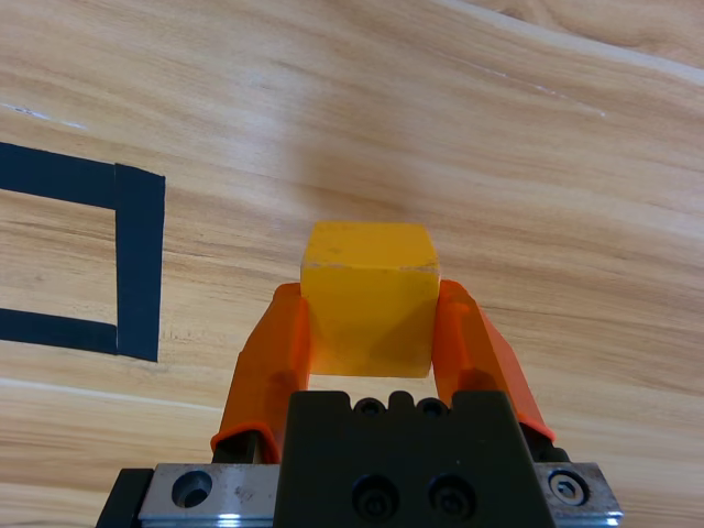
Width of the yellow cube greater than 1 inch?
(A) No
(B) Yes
B

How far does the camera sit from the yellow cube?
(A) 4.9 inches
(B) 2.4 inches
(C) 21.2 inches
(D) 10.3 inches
A

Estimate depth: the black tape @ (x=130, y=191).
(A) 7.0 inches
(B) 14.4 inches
A

